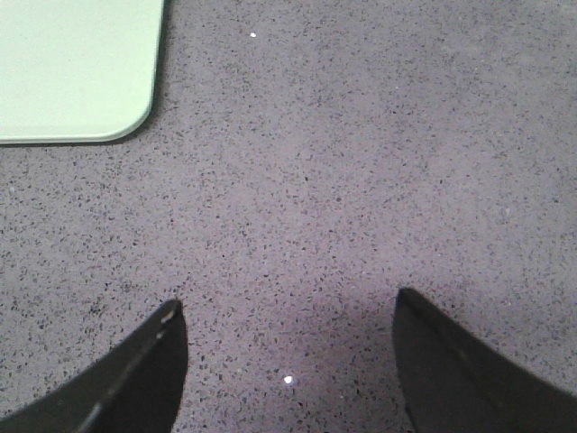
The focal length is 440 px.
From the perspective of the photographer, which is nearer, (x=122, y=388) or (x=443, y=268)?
(x=122, y=388)

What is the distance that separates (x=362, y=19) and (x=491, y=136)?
0.484 ft

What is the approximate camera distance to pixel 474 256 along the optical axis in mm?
285

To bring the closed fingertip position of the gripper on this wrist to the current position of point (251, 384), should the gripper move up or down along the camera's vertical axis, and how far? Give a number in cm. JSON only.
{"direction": "down", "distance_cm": 6.8}

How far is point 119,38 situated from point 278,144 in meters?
0.166

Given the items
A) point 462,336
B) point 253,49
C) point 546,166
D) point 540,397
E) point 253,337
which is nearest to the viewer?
point 540,397

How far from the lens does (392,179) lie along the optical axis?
1.019 ft

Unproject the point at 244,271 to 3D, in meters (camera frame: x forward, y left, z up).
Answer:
(0.280, 0.026, -0.041)

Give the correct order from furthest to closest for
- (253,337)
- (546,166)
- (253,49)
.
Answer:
(253,49) > (546,166) > (253,337)

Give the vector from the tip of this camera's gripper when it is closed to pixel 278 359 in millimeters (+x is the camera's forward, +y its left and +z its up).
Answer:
(140, 7, -56)

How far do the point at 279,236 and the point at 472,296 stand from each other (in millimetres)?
125

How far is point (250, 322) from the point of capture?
0.266 meters

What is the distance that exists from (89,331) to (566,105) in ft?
1.210

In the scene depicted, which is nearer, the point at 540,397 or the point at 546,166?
the point at 540,397

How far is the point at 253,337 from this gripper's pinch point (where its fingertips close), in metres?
0.154

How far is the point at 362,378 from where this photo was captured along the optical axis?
25.2 cm

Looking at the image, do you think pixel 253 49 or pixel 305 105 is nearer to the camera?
pixel 305 105

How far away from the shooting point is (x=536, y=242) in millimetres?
290

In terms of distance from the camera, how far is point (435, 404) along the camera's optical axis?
89 millimetres

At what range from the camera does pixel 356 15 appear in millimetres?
382

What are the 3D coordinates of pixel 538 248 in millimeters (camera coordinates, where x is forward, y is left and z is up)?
(288, -163, -27)

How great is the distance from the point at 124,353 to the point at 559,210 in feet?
0.997

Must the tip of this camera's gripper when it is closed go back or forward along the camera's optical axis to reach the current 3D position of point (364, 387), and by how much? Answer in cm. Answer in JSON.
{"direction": "forward", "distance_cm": 13.4}

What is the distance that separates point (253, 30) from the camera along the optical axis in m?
0.374

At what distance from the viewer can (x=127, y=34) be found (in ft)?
1.207

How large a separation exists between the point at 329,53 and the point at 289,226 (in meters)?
0.157

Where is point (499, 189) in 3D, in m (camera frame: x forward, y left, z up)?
(0.307, -0.146, 0.011)
